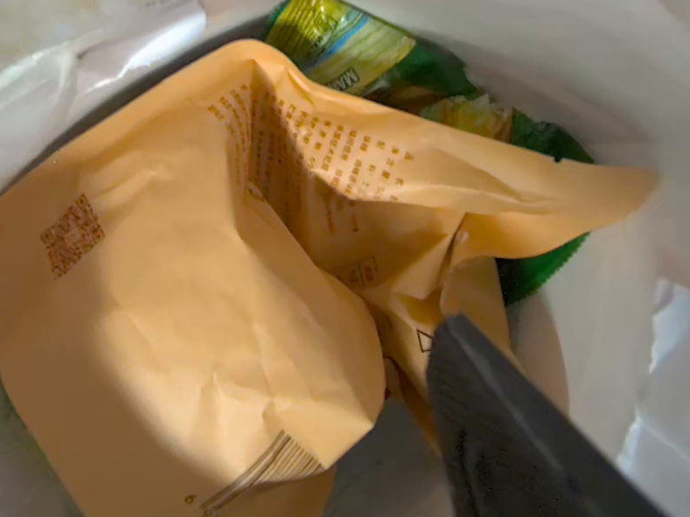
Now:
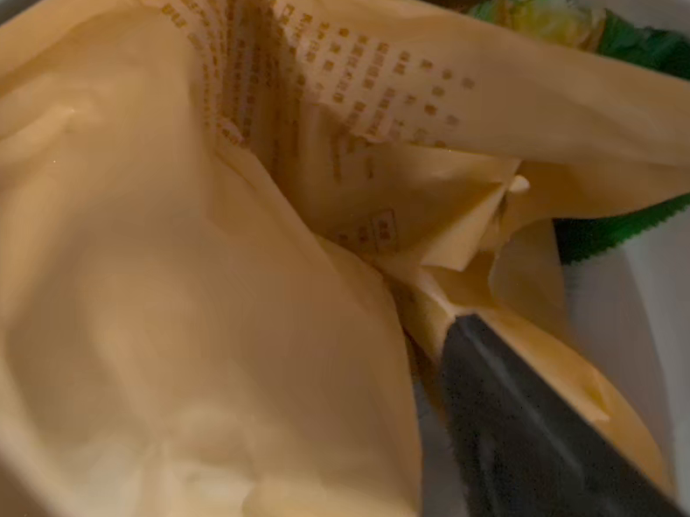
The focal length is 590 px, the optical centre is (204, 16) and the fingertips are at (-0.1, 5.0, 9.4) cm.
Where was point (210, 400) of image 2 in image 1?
[242, 346]
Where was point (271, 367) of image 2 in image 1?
[280, 328]
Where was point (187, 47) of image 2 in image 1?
[225, 132]
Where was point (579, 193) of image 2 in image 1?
[500, 239]
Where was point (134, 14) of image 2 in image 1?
[190, 111]
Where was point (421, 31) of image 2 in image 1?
[377, 122]
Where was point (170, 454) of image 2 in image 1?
[218, 379]
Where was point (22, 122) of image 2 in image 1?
[120, 181]
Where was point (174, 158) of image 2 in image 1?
[217, 202]
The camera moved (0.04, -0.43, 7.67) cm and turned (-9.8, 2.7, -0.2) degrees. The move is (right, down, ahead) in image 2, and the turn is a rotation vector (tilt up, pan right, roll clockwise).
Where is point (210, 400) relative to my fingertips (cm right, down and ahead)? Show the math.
In image 1: (242, 346)
Lens distortion: small
Without the rotation = (242, 346) rotated by (9.8, -2.7, 0.2) degrees = (211, 224)
Disparity in y = 224 − 400 = -176 px
Pixels from centre = 224 − 16 = 208 px
Depth = (focal length × move down − pixels from centre × move ahead) ÷ disparity = (590 × (-0.43) − 208 × 7.67) ÷ (-176) = (-253.7 − 1595.36) ÷ (-176) = -1849.06 ÷ (-176) = 10.5 cm
Right of the camera ≈ 0.1 cm
Down from the camera ≈ 6.4 cm
Offset = (right, down, depth) − fingertips = (0.1, 6.4, 10.5) − (-0.1, 5.0, 9.4) = (0.2, 1.4, 1.1) cm
Would the fingertips close on that exact spot? maybe
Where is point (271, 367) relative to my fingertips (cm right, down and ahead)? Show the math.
In image 1: (280, 328)
Lens distortion: small
Without the rotation = (280, 328) rotated by (9.8, -2.7, 0.2) degrees = (247, 208)
Disparity in y = 208 − 367 = -159 px
Pixels from centre = 208 − 16 = 192 px
Depth = (focal length × move down − pixels from centre × move ahead) ÷ disparity = (590 × (-0.43) − 192 × 7.67) ÷ (-159) = (-253.7 − 1472.64) ÷ (-159) = -1726.34 ÷ (-159) = 10.9 cm
Right of the camera ≈ 1.2 cm
Down from the camera ≈ 6.1 cm
Offset = (right, down, depth) − fingertips = (1.2, 6.1, 10.9) − (-0.1, 5.0, 9.4) = (1.3, 1.1, 1.5) cm
Would the fingertips close on that exact spot? maybe
